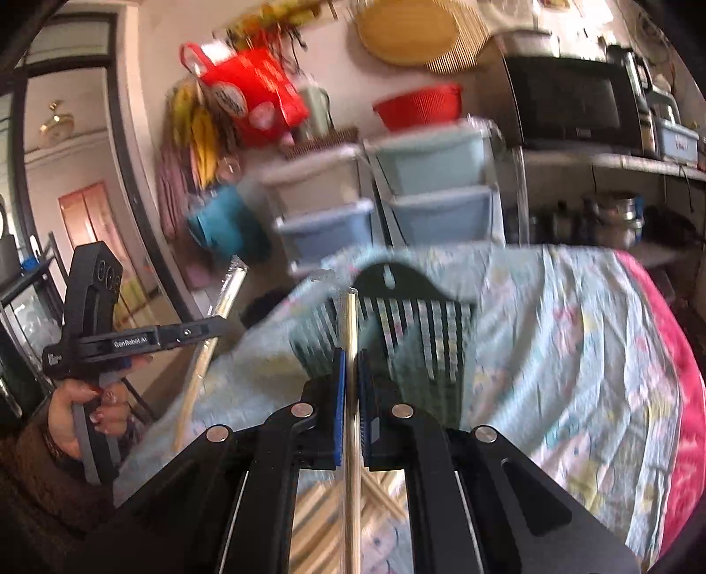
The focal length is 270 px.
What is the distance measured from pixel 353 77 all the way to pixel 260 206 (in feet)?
2.28

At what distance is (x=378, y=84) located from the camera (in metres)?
0.81

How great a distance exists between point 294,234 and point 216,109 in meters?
0.78

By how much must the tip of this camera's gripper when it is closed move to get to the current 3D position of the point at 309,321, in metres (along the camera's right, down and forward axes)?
(-0.045, -0.003, 0.164)

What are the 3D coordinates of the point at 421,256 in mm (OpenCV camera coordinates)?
(172, -82, 639)

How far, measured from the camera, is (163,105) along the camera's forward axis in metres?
0.93

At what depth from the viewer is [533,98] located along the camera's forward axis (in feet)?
1.46

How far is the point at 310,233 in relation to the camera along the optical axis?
2.728 ft

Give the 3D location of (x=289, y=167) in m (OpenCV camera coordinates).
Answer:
(-0.179, -0.364, 0.730)

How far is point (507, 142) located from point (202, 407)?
1.00 metres

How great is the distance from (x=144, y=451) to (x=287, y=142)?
107.2 centimetres

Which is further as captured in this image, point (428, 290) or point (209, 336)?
point (428, 290)

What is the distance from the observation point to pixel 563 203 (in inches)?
30.34

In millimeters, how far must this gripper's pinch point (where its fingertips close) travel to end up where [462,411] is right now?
160

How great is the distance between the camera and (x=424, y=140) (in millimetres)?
586

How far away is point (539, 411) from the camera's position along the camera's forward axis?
0.22m

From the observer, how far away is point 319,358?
0.28m

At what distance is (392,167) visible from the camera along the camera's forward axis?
67.4cm

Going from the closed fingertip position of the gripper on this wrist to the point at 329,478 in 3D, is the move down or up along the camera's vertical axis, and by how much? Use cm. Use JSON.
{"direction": "down", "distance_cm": 15.6}

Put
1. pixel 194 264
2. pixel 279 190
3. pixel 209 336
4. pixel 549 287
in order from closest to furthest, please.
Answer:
1. pixel 209 336
2. pixel 549 287
3. pixel 279 190
4. pixel 194 264

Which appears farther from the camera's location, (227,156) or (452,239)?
(227,156)

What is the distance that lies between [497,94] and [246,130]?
2.893 feet

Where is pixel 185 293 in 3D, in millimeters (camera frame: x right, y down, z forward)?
(-969, 19, 1381)

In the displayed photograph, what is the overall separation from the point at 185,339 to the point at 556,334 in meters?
0.43

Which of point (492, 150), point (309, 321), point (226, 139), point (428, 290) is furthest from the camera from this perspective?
point (226, 139)

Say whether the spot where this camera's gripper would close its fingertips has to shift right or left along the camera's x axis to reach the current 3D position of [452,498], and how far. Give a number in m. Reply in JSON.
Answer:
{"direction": "right", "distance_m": 0.021}

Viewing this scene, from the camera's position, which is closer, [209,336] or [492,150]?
[209,336]
